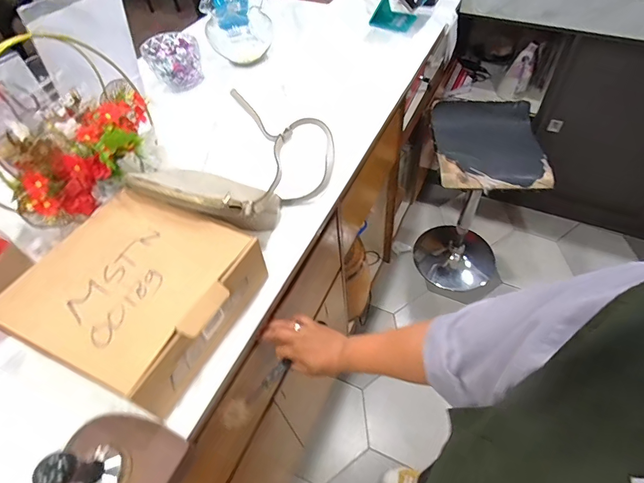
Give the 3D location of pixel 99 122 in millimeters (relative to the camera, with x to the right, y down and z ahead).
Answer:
(-374, -202, 687)

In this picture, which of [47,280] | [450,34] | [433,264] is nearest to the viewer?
[47,280]

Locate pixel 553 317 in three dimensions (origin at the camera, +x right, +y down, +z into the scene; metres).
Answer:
(0.154, 0.050, 0.237)

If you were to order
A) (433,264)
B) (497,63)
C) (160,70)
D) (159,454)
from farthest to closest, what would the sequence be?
(497,63) → (433,264) → (160,70) → (159,454)

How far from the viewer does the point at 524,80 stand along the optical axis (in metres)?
1.68

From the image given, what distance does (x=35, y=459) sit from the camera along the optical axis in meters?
0.55

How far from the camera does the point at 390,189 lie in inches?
53.25

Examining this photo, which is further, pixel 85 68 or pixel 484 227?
pixel 484 227

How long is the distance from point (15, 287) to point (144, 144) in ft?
1.10

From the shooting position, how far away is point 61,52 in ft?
2.72

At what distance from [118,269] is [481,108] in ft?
4.15

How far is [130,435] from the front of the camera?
516 millimetres

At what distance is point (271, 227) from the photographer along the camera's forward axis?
727mm

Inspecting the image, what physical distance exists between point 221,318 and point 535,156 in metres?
1.18

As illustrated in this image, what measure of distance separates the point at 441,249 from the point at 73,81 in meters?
1.40

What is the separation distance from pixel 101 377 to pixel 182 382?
0.10 metres

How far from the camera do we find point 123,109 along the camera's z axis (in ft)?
2.49

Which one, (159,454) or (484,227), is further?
(484,227)

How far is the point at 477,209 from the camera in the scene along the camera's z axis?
1.83m

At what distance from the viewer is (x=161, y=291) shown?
52.6 centimetres

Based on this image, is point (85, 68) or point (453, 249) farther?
point (453, 249)

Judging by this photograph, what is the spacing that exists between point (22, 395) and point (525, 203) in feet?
6.42

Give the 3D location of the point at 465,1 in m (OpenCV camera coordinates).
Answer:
(0.555, -0.919, 1.402)
